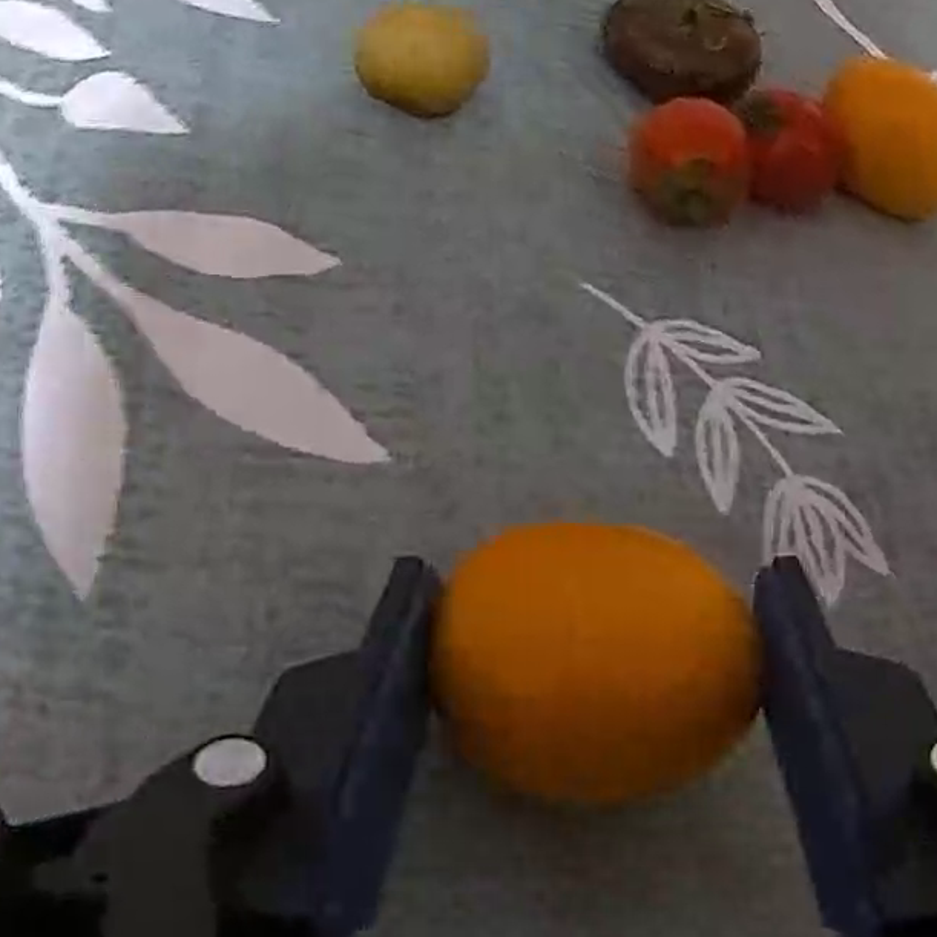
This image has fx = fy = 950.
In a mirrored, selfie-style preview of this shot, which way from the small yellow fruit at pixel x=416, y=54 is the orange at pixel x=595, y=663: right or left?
Left.
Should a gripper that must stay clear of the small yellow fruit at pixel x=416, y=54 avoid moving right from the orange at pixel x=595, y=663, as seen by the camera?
No.
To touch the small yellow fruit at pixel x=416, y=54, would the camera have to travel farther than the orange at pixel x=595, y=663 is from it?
Yes.
